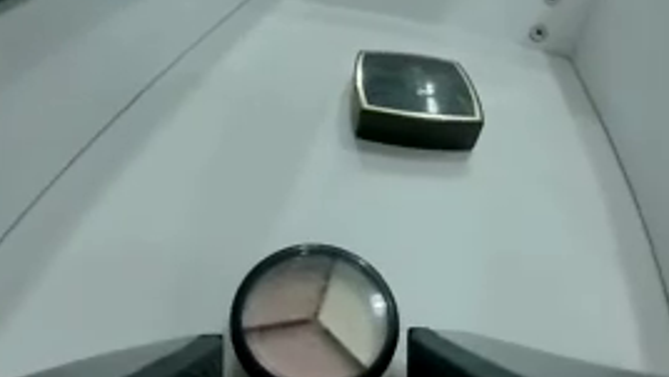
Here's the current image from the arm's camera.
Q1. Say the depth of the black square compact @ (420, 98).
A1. 18 centimetres.

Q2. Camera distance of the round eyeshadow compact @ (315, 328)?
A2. 10 centimetres.

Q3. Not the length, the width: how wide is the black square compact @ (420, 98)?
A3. 7 centimetres.

